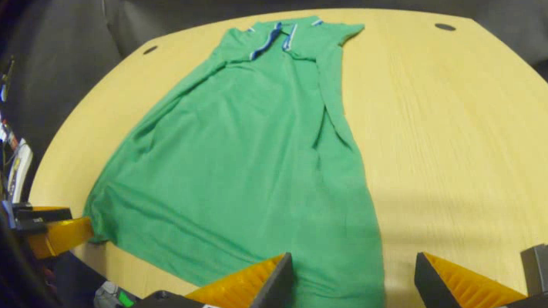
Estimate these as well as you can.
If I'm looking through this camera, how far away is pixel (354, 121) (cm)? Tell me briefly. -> About 25.1 centimeters from the camera.
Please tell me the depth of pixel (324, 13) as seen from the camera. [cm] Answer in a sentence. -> That's 56.4 centimeters.
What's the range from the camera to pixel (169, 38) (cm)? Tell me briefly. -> About 71.2 centimeters from the camera.
